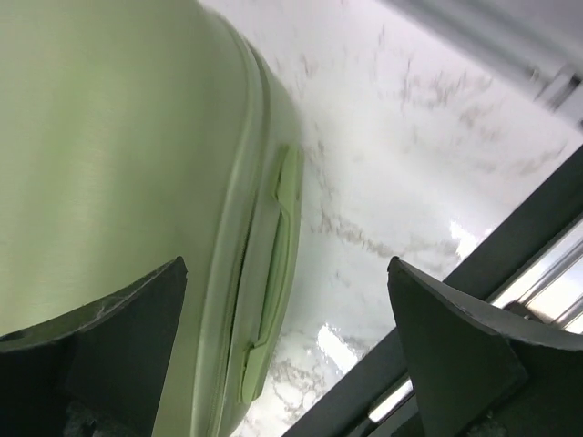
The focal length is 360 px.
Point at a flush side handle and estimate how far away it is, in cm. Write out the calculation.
Location: (273, 264)
Endpoints: (255, 399), (297, 148)
Size in the image = √((297 - 255)² + (399 - 148)²) = 254 px
Real size ≈ 21.5 cm
Depth = focal length × real size / size in the image = 360 × 21.5 / 254 = 30.5 cm
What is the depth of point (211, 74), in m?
0.213
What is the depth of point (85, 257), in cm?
18.5
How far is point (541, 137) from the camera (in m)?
0.294
